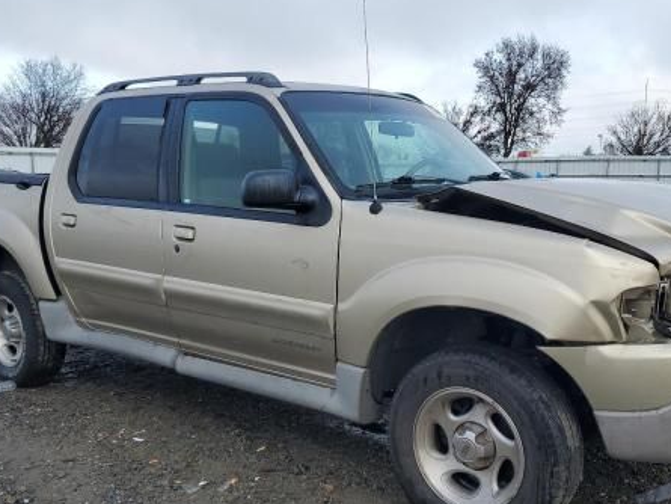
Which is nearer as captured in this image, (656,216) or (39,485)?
(656,216)

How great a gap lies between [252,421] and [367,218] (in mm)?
1878

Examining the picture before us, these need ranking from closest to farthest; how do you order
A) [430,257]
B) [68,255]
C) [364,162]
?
[430,257], [364,162], [68,255]

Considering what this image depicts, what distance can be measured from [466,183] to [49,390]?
3.44 meters

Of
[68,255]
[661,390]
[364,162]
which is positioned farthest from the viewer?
[68,255]

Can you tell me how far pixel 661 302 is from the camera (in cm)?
283

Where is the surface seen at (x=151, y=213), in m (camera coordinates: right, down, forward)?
(-1.03, -0.21, 4.31)

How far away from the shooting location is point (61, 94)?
63.8m

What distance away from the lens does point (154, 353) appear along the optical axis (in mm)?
4498

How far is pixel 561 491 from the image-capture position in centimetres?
284

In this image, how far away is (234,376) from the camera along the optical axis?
159 inches

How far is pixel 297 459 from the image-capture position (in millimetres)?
4090

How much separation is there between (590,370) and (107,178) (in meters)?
3.15

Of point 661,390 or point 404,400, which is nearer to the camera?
point 661,390

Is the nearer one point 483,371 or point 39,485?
point 483,371

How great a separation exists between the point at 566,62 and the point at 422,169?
6170 cm

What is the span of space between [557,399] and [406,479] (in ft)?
2.66

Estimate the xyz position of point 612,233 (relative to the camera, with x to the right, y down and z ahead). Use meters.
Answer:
(1.05, -0.07, 2.82)

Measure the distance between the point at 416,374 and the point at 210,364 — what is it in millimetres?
1445

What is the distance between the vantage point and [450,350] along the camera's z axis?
3.16 metres

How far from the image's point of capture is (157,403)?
5.08 metres

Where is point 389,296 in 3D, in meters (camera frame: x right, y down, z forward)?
(0.23, 0.19, 3.24)

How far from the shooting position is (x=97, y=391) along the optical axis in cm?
539
